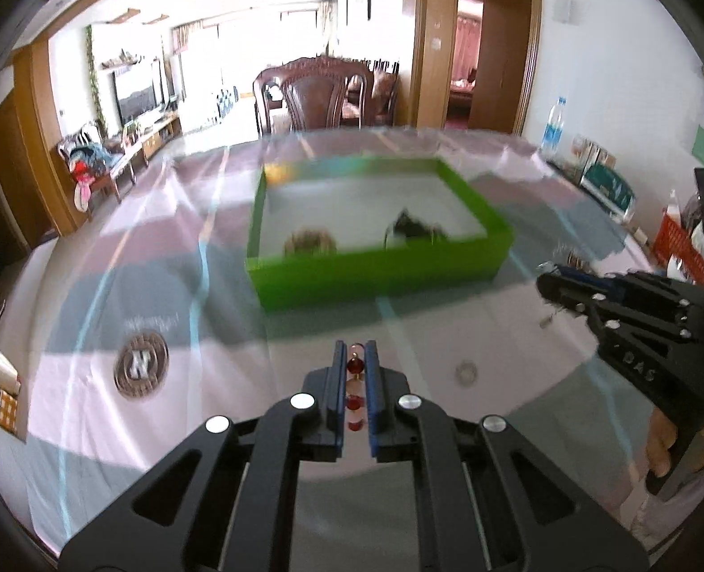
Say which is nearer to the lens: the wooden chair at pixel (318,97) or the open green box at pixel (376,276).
The open green box

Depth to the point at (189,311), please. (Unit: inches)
About 10.7 inches

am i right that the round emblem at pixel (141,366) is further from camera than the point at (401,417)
Yes

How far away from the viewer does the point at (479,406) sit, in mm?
About 209 millimeters

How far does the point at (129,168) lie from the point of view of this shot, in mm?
About 2155 millimeters

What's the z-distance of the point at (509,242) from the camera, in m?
About 0.264 meters

